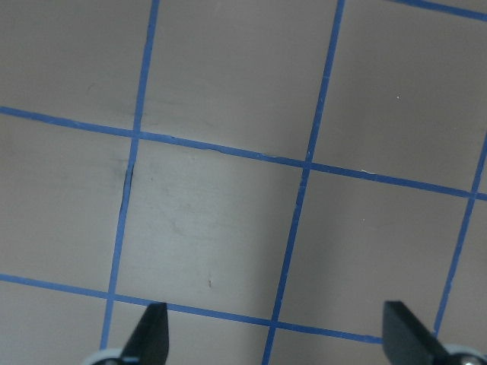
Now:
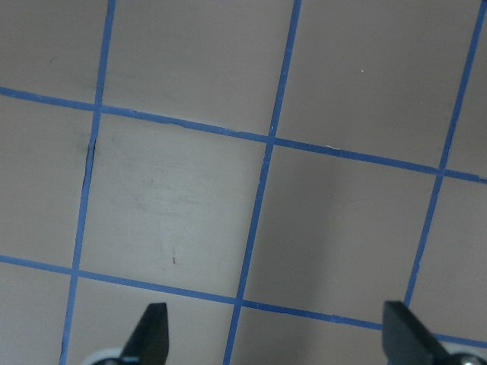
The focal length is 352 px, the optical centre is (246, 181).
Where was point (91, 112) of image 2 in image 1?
[129, 139]
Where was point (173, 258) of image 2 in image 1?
[209, 282]
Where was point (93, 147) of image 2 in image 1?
[130, 173]
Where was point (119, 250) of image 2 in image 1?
[156, 274]
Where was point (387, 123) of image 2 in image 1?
[421, 148]
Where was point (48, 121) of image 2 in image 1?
[85, 147]
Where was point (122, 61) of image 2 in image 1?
[160, 88]
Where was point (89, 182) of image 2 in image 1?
[126, 207]
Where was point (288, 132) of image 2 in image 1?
[324, 157]
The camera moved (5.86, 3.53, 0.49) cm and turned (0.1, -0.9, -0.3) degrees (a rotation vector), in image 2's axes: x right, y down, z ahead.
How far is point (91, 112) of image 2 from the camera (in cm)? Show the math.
Same point in image 1: (129, 139)
Lens distortion: small
Without the rotation = (129, 139) rotated by (-0.1, 0.9, 0.3) degrees = (135, 139)
Shift in x = 135 - 91 = 44 px
Pixels from centre = 135 - 246 = -111 px
Depth = (focal length * move right - pixels from centre * move ahead) / shift = (352 * 5.86 - (-111) * 0.49) / 44 = (2062.72 - (-54.39)) / 44 = 2117.11 / 44 = 48.1 cm
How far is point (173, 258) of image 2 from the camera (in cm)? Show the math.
Same point in image 1: (209, 282)
Lens distortion: small
Without the rotation = (209, 282) rotated by (-0.1, 0.9, 0.3) degrees = (214, 282)
Shift in x = 214 - 173 = 41 px
Pixels from centre = 214 - 246 = -32 px
Depth = (focal length * move right - pixels from centre * move ahead) / shift = (352 * 5.86 - (-32) * 0.49) / 41 = (2062.72 - (-15.68)) / 41 = 2078.4 / 41 = 50.7 cm
